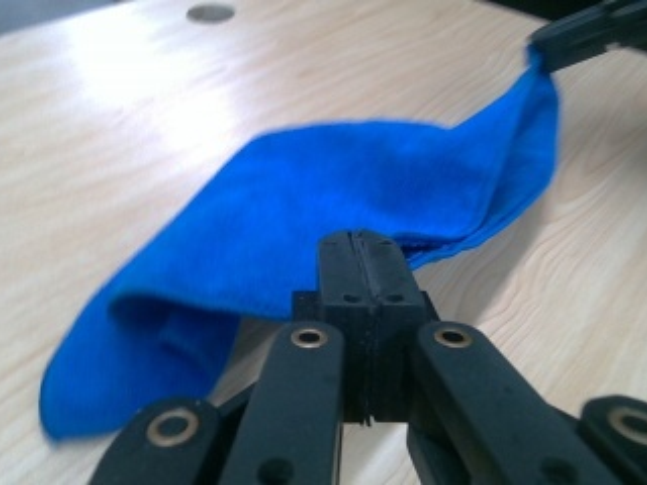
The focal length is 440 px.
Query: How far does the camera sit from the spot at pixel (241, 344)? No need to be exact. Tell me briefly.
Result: Estimated at 20 centimetres.
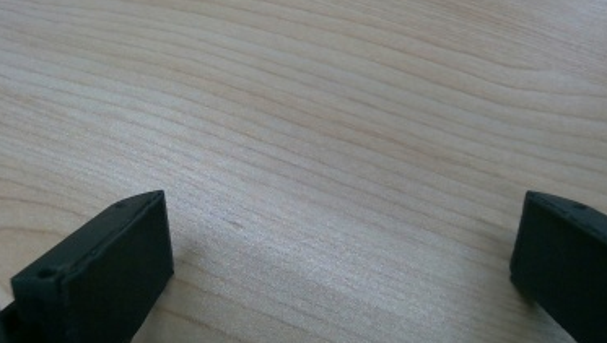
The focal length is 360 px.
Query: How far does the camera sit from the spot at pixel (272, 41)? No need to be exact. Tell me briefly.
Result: Estimated at 14 centimetres.
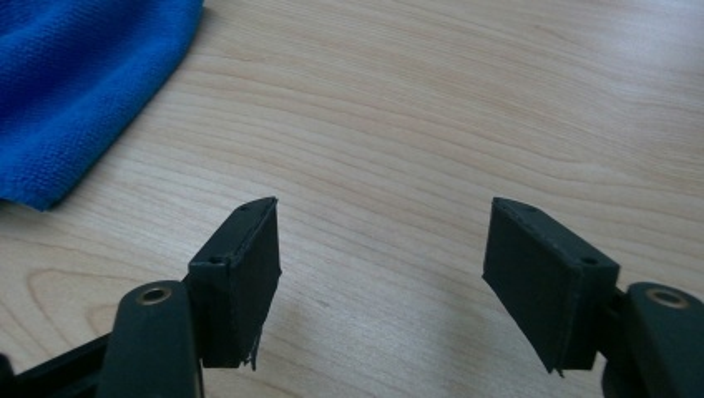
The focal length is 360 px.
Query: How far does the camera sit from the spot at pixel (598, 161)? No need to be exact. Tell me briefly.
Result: Estimated at 15 centimetres.
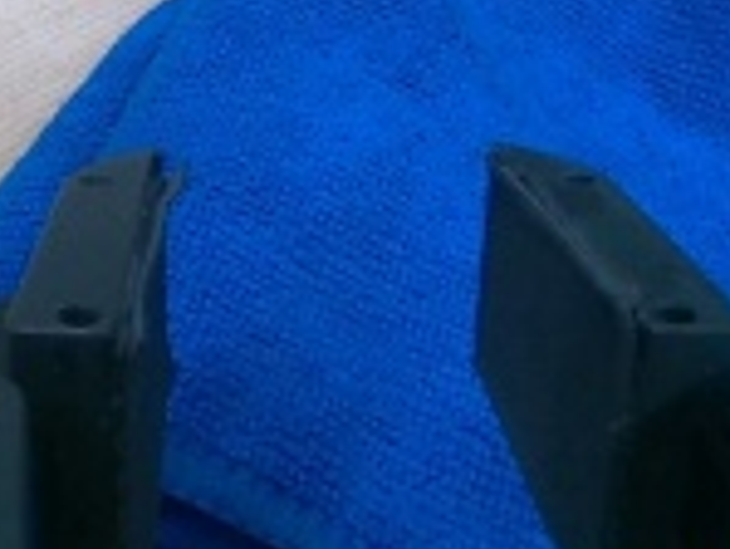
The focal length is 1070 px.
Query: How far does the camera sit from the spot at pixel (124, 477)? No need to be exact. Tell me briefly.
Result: Estimated at 7 centimetres.
